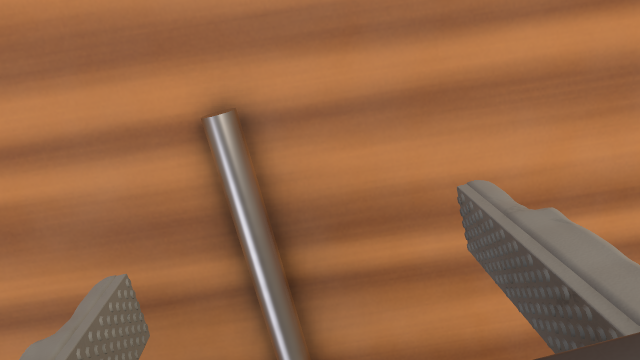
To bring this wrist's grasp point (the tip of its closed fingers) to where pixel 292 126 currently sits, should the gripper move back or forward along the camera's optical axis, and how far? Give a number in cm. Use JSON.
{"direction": "forward", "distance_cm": 6.7}

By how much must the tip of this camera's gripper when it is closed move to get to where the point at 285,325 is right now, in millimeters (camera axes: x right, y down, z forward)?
(-10, 41, 75)

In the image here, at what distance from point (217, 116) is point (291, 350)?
0.115 meters

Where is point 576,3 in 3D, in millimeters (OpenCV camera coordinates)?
(113, -78, 243)

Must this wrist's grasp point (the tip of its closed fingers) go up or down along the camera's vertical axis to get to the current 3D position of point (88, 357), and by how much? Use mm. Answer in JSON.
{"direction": "down", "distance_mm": 19}

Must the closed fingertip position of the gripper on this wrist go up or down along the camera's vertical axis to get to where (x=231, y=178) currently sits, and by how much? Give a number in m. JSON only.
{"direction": "up", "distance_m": 0.028}

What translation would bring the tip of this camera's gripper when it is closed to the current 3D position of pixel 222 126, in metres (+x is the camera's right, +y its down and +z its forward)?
(-0.035, -0.050, 0.050)

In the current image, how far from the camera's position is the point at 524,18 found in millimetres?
244

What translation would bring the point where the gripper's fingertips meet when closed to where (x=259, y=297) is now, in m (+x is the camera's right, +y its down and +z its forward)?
(-0.022, 0.028, 0.074)

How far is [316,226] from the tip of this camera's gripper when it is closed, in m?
0.080

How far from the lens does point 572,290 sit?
10.5cm

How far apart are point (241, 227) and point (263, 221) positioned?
0.010 metres

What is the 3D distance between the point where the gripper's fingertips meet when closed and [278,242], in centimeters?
8.2

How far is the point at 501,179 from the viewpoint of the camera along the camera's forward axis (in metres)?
0.262

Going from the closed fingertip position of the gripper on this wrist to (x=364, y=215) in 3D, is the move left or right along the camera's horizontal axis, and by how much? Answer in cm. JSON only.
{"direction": "right", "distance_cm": 2.8}

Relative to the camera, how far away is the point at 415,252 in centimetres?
27.0

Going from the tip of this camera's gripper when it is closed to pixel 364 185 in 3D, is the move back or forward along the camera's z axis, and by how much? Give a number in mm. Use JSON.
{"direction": "forward", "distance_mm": 76}

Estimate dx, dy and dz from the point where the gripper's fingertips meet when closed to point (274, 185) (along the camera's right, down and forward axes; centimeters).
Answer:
(-1.5, -2.5, 7.4)

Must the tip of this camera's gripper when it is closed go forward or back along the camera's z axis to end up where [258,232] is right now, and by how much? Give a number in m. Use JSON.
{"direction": "forward", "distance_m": 0.063}
